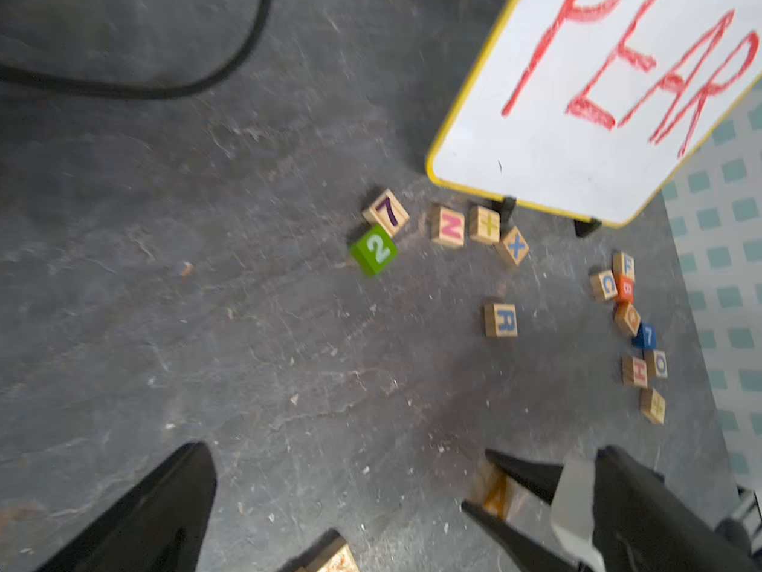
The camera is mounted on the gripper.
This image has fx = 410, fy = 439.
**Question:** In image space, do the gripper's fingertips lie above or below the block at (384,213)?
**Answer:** The gripper's fingertips appear below the block at (384,213) in the picture.

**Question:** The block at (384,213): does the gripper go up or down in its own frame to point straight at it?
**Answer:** Go down.

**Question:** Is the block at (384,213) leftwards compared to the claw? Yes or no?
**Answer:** yes

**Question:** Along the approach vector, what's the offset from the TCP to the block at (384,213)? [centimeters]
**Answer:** 25.7 centimeters or so.

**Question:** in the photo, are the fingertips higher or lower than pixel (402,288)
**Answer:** The fingertips are lower in the photo.

